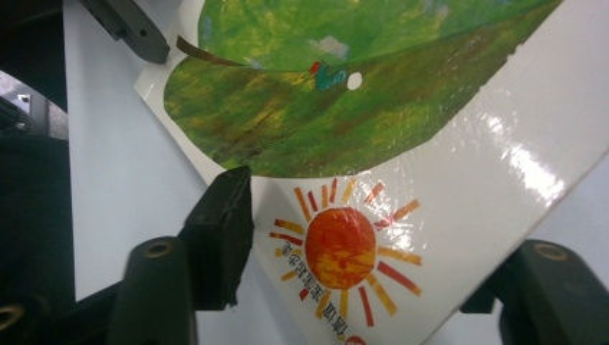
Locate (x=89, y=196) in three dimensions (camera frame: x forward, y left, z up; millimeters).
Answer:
(161, 111, -13)

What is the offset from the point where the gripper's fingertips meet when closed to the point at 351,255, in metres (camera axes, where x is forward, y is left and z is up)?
(-0.023, -0.005, -0.017)

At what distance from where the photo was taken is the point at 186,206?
0.15 metres

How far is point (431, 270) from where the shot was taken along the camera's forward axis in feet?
0.26

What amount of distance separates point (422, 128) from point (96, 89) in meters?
0.19

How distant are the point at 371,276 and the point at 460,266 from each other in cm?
2.3

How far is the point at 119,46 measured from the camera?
0.20 meters

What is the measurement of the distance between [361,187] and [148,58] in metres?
0.14

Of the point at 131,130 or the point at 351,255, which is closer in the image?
the point at 351,255

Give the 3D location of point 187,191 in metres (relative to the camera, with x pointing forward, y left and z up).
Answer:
(0.150, 0.056, -0.010)

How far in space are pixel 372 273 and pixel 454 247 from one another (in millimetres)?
22

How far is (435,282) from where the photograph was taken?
0.261 ft

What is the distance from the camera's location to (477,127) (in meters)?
0.08

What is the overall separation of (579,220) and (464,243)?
0.309 ft

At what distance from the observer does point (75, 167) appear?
6.62 inches

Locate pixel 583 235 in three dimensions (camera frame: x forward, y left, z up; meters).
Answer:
(0.130, -0.117, -0.026)

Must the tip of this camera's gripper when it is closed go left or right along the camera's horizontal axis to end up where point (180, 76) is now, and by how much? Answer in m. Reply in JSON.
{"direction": "left", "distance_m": 0.079}

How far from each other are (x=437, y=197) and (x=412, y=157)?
0.043ft

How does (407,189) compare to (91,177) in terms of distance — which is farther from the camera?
(91,177)

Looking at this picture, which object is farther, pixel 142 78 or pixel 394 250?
pixel 142 78

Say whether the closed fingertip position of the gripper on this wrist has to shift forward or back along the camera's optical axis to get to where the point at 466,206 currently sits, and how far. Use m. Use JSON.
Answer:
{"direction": "back", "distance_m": 0.033}

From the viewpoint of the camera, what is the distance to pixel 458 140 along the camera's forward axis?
8.4cm

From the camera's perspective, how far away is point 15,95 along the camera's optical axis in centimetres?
101.2

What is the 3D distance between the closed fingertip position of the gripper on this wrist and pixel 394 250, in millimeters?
35

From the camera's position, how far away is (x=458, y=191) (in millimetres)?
81

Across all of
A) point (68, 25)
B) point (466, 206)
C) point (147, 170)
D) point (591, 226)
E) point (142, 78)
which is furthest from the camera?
point (68, 25)

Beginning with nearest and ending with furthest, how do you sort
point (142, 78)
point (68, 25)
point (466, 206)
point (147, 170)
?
1. point (466, 206)
2. point (147, 170)
3. point (142, 78)
4. point (68, 25)
